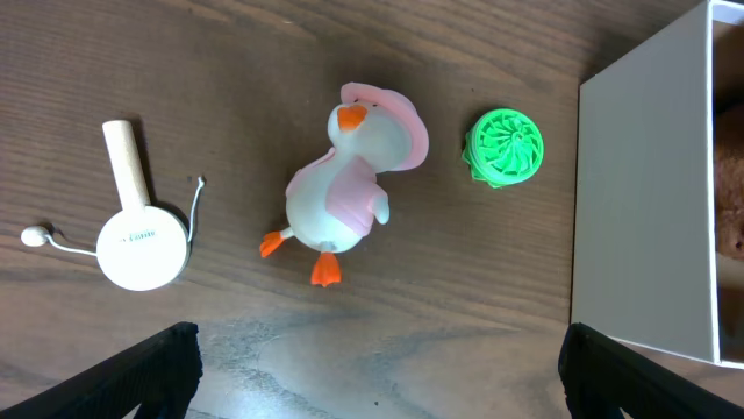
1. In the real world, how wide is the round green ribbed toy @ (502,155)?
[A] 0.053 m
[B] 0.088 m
[A] 0.053 m
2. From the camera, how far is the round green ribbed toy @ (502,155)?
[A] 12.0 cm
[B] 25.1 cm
[B] 25.1 cm
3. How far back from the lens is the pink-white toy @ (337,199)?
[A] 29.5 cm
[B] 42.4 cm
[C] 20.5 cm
[C] 20.5 cm
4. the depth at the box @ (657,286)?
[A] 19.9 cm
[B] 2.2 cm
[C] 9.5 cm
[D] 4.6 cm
[A] 19.9 cm
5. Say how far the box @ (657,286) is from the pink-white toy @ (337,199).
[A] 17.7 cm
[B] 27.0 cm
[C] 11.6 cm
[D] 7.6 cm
[A] 17.7 cm
